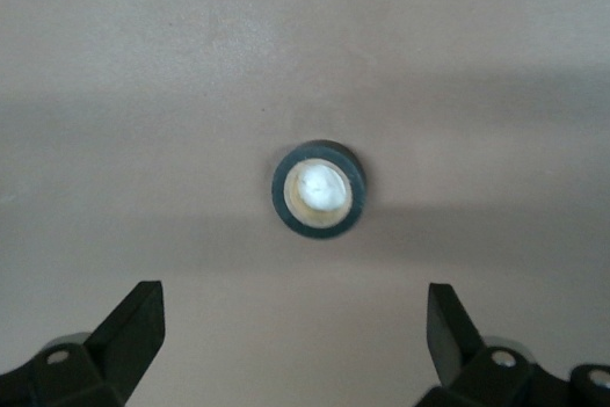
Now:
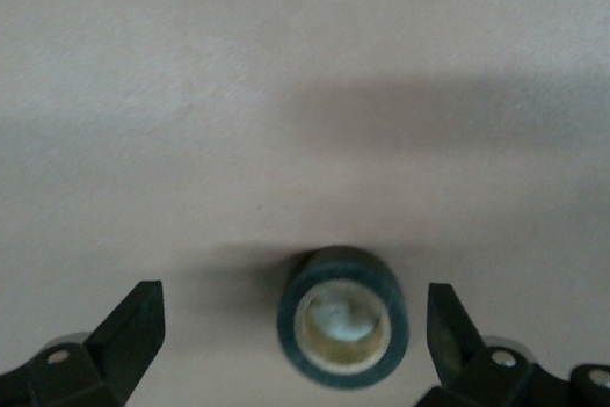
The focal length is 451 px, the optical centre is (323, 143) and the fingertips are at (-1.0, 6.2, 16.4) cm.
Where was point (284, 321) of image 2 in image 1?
[277, 188]
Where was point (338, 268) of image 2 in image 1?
[315, 150]
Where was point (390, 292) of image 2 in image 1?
[353, 170]
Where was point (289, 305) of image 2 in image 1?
[280, 176]
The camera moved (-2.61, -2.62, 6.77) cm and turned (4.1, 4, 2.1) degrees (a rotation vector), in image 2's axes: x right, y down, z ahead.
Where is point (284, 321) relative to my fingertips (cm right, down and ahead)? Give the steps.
In image 1: (277, 188)
Lens distortion: small
With the camera's turn undone = (277, 188) rotated by (-4.1, -4, -2.1) degrees = (247, 224)
Shift in y = 224 - 321 = -97 px
Pixels from centre = 224 - 143 = 81 px
Depth = (focal length * move down - pixels from centre * move ahead) / shift = (451 * (-2.62) - 81 * 6.77) / (-97) = (-1181.62 - 548.37) / (-97) = -1729.99 / (-97) = 17.8 cm
Right of the camera = (x - centre x) * depth / focal length = (284 - 323) * 17.8 / 451 = -1.5 cm
Down from the camera = (y - centre y) * depth / focal length = (321 - 143) * 17.8 / 451 = 7.0 cm
Offset = (right, down, depth) - fingertips = (-1.5, 7.0, 17.8) - (-1.0, 6.2, 16.4) = (-0.5, 0.8, 1.4) cm
If I closed now, would that point be between the fingertips? maybe
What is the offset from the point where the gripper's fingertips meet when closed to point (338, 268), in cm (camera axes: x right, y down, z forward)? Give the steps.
In image 1: (315, 150)
Lens distortion: small
With the camera's turn undone = (315, 150) rotated by (-4.1, -4, -2.1) degrees = (284, 183)
Shift in y = 183 - 268 = -85 px
Pixels from centre = 183 - 143 = 40 px
Depth = (focal length * move down - pixels from centre * move ahead) / shift = (451 * (-2.62) - 40 * 6.77) / (-85) = (-1181.62 - 270.8) / (-85) = -1452.42 / (-85) = 17.1 cm
Right of the camera = (x - centre x) * depth / focal length = (338 - 323) * 17.1 / 451 = 0.6 cm
Down from the camera = (y - centre y) * depth / focal length = (268 - 143) * 17.1 / 451 = 4.7 cm
Offset = (right, down, depth) - fingertips = (0.6, 4.7, 17.1) - (-1.0, 6.2, 16.4) = (1.6, -1.5, 0.7) cm
If I closed now, would that point be between the fingertips? maybe
